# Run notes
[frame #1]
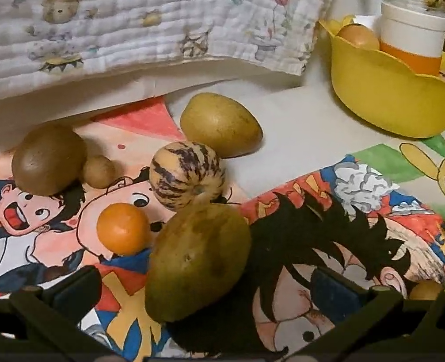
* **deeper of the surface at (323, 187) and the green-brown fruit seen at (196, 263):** surface at (323, 187)
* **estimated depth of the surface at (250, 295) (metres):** 0.191
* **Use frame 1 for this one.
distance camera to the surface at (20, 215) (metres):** 0.224
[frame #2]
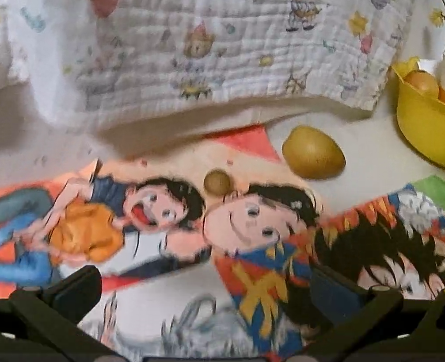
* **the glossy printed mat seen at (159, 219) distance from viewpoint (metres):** 0.303
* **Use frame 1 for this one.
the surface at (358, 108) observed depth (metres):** 0.352
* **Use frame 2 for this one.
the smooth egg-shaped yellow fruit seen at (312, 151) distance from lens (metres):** 0.332
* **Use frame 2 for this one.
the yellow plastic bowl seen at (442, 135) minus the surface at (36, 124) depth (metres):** 0.067
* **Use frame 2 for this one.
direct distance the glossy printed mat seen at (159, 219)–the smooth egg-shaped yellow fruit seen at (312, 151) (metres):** 0.170
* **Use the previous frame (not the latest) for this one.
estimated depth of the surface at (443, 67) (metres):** 0.353
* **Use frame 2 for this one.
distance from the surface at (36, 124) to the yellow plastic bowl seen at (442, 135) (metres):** 0.469
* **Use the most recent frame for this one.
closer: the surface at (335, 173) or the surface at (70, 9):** surface at (70, 9)
